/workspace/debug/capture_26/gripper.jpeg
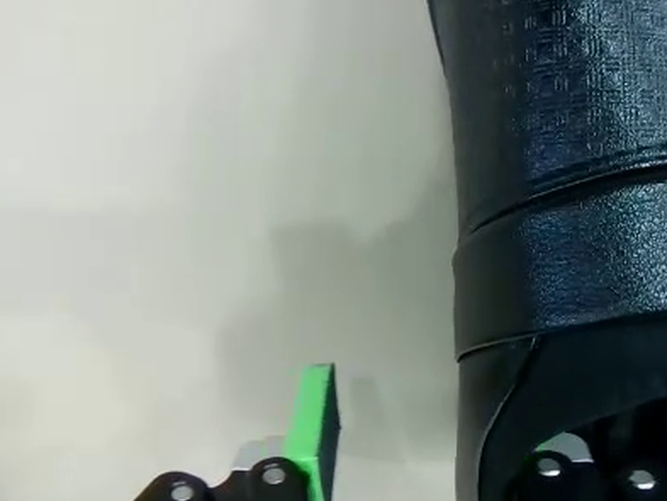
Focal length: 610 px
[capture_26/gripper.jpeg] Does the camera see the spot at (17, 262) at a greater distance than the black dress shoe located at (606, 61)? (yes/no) yes
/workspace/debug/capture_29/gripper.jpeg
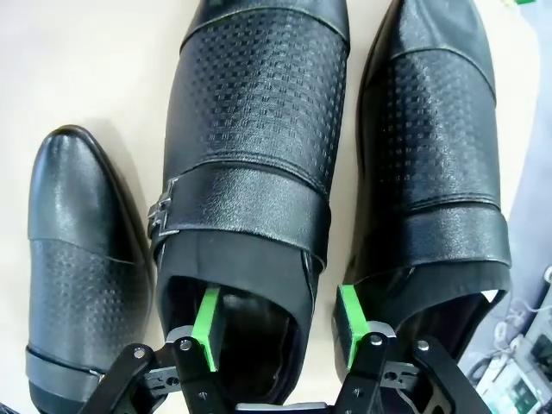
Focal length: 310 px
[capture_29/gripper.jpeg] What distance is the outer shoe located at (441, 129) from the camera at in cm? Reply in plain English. It's roughly 12.3 cm from the lens.
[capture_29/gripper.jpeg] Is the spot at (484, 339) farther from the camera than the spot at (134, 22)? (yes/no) yes
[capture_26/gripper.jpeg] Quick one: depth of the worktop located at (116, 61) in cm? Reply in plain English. I'd estimate 16.6 cm.
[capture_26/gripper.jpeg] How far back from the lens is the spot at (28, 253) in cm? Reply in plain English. Its depth is about 19.6 cm.
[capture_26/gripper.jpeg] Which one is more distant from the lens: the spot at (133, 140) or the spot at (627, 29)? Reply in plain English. The spot at (133, 140) lies farther out.
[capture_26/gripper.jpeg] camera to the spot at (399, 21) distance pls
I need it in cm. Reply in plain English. Roughly 15.8 cm.
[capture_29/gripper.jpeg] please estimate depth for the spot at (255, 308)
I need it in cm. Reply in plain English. Around 11.7 cm.
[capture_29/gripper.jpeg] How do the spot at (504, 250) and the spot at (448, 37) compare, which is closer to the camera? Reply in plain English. Closer: the spot at (504, 250)
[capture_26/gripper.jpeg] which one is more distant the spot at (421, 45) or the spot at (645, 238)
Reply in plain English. The spot at (421, 45) is more distant.
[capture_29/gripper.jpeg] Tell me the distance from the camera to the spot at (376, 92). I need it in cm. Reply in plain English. About 14.9 cm.
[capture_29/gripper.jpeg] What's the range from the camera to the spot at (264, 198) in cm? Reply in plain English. Roughly 10.4 cm.
